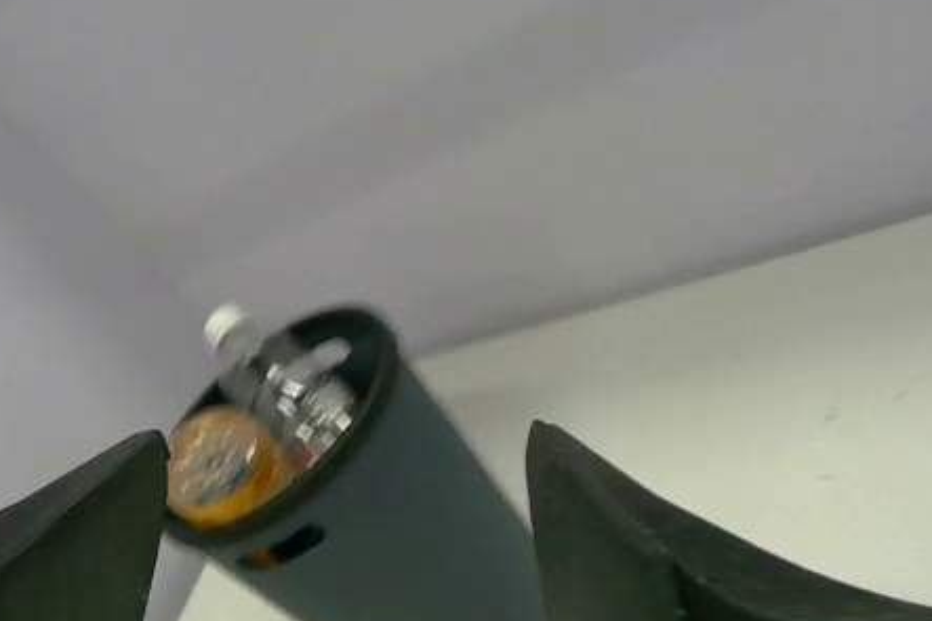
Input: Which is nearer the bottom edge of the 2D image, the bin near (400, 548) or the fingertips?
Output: The bin near (400, 548)
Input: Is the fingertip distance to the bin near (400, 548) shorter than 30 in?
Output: Yes
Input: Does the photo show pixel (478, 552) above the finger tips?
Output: No
